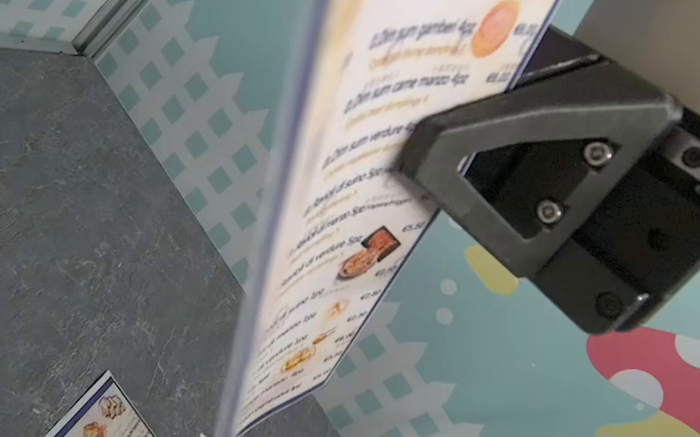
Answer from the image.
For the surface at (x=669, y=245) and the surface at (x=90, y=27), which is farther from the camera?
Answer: The surface at (x=90, y=27)
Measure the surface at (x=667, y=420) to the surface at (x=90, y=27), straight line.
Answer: 88.1 centimetres
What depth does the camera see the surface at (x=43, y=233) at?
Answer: 45.8 centimetres
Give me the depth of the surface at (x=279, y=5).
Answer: 69.1 centimetres
